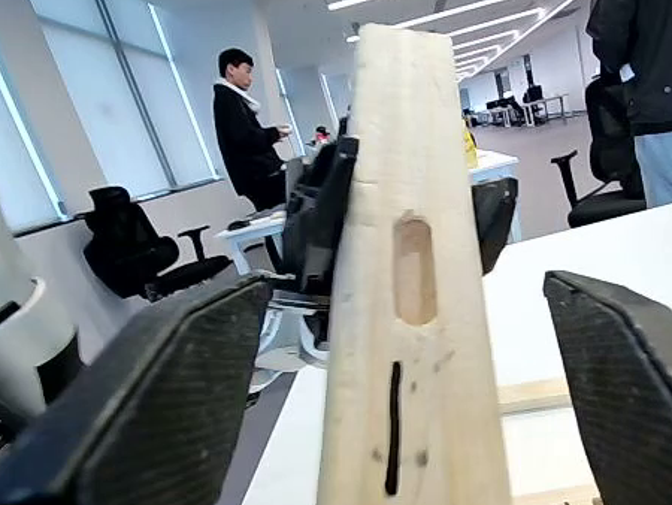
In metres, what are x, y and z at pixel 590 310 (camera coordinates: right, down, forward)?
(0.044, 0.010, 0.073)

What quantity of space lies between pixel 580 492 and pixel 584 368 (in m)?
0.23

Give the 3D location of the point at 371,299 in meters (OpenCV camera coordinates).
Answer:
(0.008, 0.011, 0.102)

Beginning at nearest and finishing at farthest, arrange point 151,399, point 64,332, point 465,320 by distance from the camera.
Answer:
point 151,399 → point 465,320 → point 64,332

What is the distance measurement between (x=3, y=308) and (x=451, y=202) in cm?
26.6

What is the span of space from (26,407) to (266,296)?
26.1 centimetres

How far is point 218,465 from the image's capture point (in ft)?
0.26

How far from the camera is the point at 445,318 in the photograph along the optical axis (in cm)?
9.8

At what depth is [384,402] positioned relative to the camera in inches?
3.55

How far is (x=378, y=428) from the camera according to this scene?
0.09 meters

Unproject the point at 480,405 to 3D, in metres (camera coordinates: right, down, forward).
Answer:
(0.030, 0.032, 0.090)

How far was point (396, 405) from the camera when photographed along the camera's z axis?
0.295ft

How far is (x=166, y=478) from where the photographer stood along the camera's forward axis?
0.07 metres

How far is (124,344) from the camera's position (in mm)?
71

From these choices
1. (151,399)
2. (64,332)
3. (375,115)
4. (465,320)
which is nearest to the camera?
(151,399)

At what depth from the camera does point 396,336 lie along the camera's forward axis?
9.7 centimetres

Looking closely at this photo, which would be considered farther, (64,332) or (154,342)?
(64,332)

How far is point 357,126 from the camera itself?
0.13m

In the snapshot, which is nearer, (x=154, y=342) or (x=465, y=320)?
(x=154, y=342)

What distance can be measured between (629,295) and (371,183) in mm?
67

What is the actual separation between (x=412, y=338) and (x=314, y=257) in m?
0.04

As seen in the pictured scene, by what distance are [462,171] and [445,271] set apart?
0.04 meters
